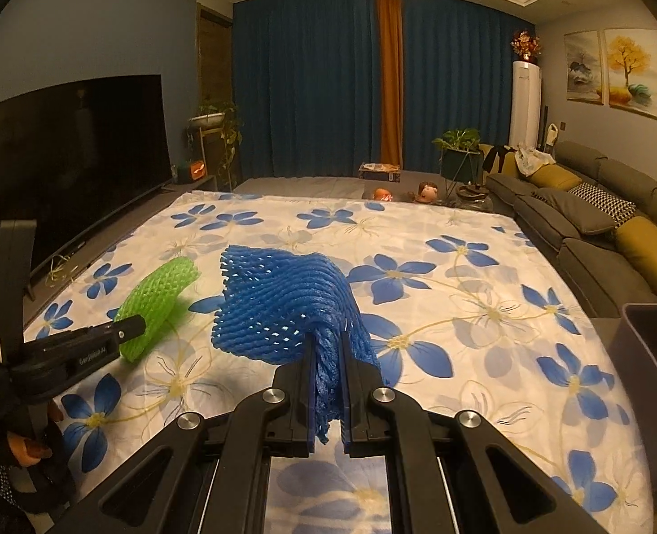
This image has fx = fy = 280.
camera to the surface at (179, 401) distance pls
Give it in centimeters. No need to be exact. Looks like 18cm.
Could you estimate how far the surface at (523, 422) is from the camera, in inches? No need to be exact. Maybe 6in.
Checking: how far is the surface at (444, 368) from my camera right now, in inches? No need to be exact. About 8in from the camera.
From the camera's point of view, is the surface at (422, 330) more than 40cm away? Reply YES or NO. NO.
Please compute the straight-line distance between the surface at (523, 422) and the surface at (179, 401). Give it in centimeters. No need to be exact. My estimate is 27cm.
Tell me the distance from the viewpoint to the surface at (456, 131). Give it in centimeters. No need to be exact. About 116cm from the camera.
